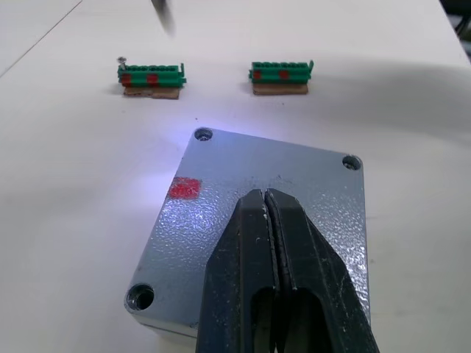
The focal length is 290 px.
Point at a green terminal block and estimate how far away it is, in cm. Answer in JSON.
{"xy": [263, 73], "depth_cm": 21.0}
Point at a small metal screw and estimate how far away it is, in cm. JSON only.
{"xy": [123, 64], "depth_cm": 19.7}
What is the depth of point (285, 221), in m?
0.07
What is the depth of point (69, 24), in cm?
25.8
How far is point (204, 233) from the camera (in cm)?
9.8
